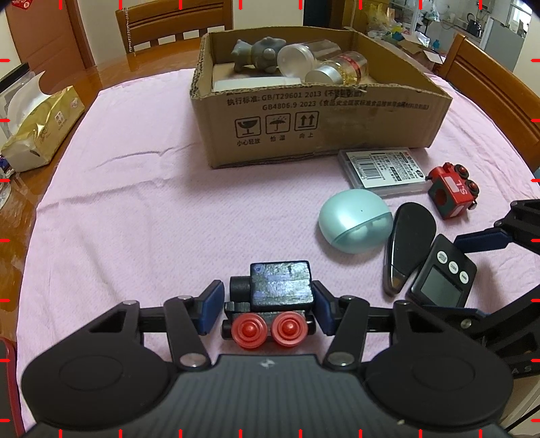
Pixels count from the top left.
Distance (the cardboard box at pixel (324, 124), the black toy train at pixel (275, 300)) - 14.8 centimeters
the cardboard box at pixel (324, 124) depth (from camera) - 19.6 centimeters
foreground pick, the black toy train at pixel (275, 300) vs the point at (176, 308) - the point at (176, 308)
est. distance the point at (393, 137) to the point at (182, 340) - 24.7 centimeters
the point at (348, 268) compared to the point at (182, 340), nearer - the point at (182, 340)
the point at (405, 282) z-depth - 15.5 centimeters
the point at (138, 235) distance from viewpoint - 18.3 centimeters
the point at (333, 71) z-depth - 22.2 centimeters
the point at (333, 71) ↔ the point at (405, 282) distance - 21.5 centimeters
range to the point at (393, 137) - 21.7 centimeters
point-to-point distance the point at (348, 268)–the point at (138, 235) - 16.2 centimeters
